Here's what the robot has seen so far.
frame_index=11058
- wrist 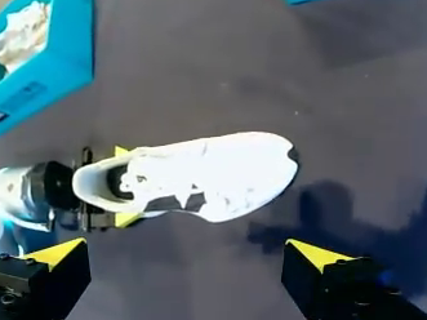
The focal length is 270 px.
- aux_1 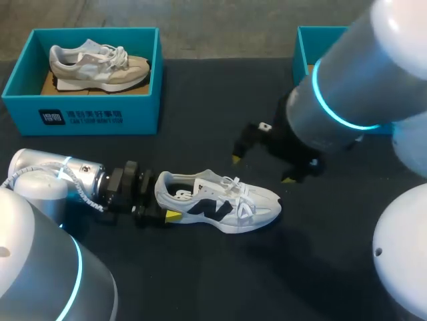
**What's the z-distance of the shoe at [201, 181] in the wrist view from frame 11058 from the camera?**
31.5 centimeters.

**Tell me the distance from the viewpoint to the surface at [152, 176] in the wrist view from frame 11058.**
31.8 centimeters.

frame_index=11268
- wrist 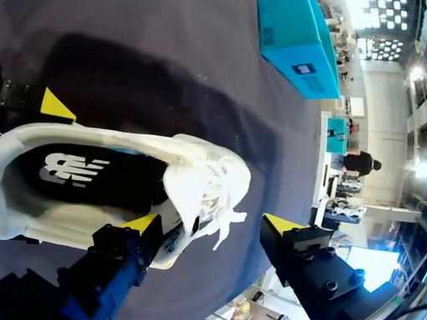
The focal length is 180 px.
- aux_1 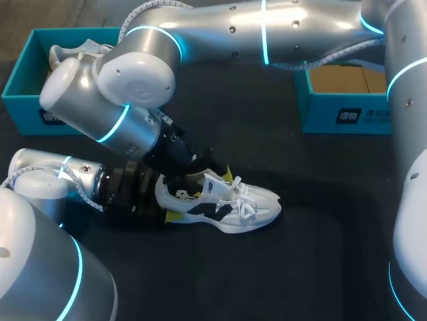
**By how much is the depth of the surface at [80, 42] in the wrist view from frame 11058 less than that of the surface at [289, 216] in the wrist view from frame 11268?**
11.1 centimeters.

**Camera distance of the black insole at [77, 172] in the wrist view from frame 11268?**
10.8 centimeters.

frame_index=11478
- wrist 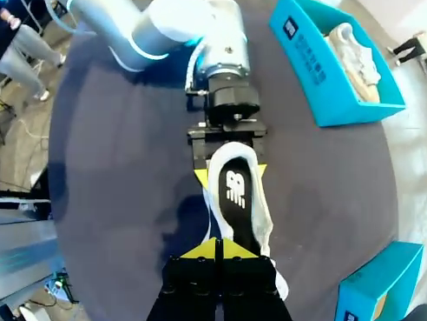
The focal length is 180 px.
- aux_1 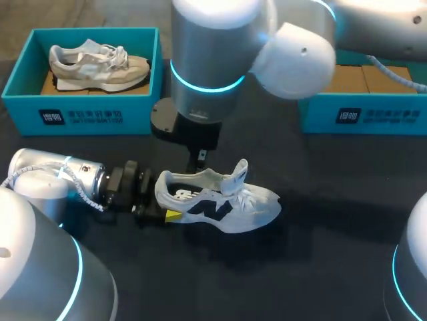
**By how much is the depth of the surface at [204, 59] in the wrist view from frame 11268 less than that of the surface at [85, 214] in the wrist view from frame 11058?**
15.4 centimeters.

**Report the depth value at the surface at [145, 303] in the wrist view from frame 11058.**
38.4 centimeters.

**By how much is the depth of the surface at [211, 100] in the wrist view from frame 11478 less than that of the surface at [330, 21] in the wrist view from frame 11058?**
13.8 centimeters.

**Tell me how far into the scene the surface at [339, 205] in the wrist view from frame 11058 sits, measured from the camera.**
34.0 centimeters.

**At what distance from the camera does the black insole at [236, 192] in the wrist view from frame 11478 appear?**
29.3 centimeters.

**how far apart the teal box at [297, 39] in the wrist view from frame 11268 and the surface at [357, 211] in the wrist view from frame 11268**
405.6 centimeters.

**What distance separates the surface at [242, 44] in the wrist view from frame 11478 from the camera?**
27.8 centimeters.

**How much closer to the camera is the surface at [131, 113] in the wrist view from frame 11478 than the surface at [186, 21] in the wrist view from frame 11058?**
11.2 centimeters.

